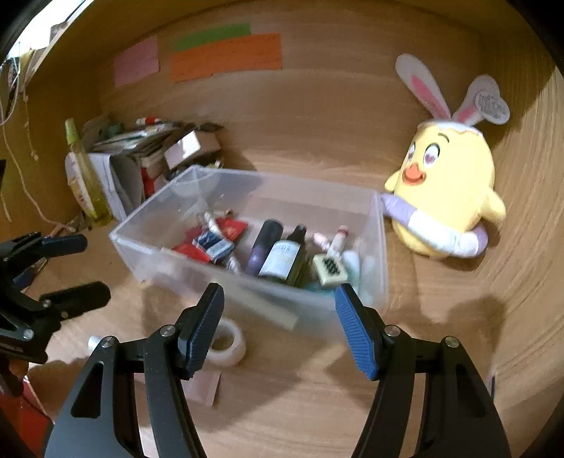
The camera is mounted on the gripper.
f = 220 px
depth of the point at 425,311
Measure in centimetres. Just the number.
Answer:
18.8
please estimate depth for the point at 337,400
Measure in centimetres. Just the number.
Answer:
13.3
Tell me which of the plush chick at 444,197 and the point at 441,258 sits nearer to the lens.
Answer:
plush chick at 444,197
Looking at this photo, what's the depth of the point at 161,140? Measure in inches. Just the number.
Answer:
12.1
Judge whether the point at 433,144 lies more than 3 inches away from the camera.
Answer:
yes
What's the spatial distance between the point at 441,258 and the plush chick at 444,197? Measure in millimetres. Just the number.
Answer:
107
